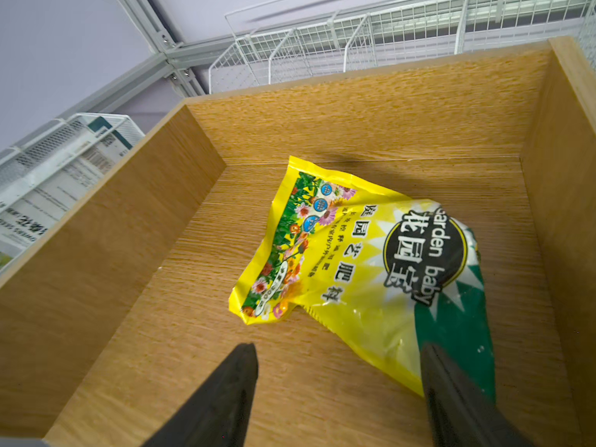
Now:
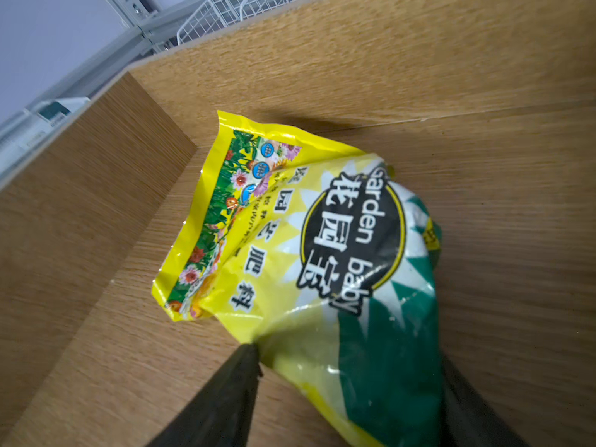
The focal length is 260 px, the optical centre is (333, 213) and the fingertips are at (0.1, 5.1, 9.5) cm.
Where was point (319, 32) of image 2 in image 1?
[342, 97]
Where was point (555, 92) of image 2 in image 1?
[494, 150]
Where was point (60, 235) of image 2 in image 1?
[130, 227]
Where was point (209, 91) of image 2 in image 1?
[249, 124]
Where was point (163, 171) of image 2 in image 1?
[201, 182]
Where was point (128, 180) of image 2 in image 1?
[177, 188]
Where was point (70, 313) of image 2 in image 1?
[130, 290]
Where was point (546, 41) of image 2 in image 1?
[486, 120]
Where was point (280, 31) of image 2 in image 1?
[314, 93]
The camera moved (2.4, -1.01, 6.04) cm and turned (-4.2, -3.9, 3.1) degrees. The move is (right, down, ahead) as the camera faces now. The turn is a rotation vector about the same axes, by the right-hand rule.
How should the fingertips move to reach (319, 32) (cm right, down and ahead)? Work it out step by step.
Match in image 1: (342, 97)
Lens distortion: small
Without the rotation = (342, 97) rotated by (4.2, 3.9, -3.1) degrees = (353, 72)
Shift in y = 72 - 32 = 40 px
Pixels from centre = 72 - 213 = -141 px
Depth = (focal length × move down - pixels from centre × move ahead) / shift = (260 × (-1.01) - (-141) × 6.04) / 40 = (-262.6 - (-851.64)) / 40 = 589.04 / 40 = 14.7 cm
Right of the camera ≈ -0.8 cm
Down from the camera ≈ -9.5 cm
From the fingertips = (right, down, depth) - fingertips = (-0.8, -9.5, 14.7) - (0.1, 5.1, 9.5) = (-0.9, -14.6, 5.2) cm
Between the fingers? no
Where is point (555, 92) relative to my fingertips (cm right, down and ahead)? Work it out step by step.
Match in image 1: (494, 150)
Lens distortion: small
Without the rotation = (494, 150) rotated by (4.2, 3.9, -3.1) degrees = (519, 116)
Shift in x = 519 - 555 = -36 px
Pixels from centre = 519 - 333 = 186 px
Depth = (focal length × move right - pixels from centre × move ahead) / shift = (260 × 2.4 - 186 × 6.04) / (-36) = (624 - 1123.44) / (-36) = -499.44 / (-36) = 13.9 cm
Right of the camera ≈ 11.9 cm
Down from the camera ≈ -6.0 cm
From the fingertips = (right, down, depth) - fingertips = (11.9, -6.0, 13.9) - (0.1, 5.1, 9.5) = (11.8, -11.1, 4.4) cm
Between the fingers? no
